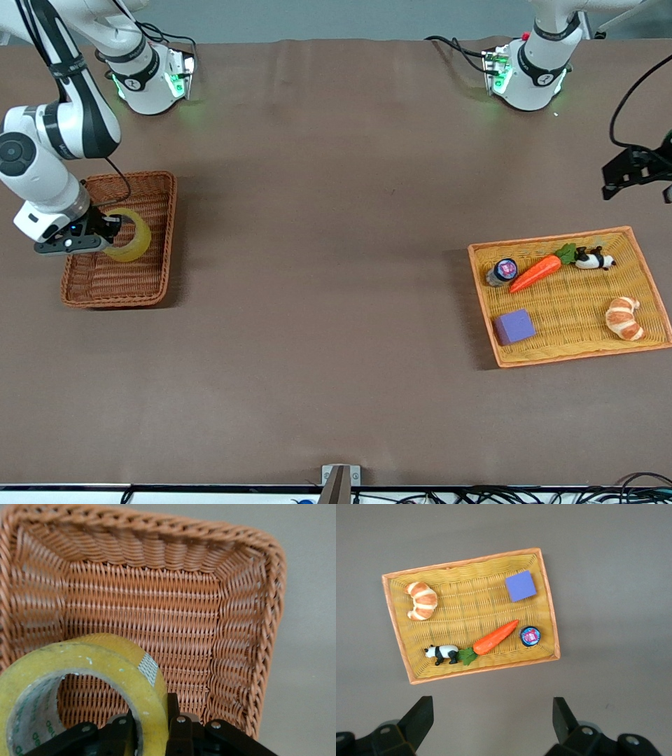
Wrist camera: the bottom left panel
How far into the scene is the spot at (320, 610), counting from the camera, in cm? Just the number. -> 24.2
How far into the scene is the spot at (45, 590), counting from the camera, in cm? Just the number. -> 19.4
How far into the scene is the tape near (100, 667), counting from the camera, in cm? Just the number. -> 11.2
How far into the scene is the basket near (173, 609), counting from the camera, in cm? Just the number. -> 21.9
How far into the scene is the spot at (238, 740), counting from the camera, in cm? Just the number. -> 9.8
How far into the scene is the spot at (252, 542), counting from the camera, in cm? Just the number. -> 16.7
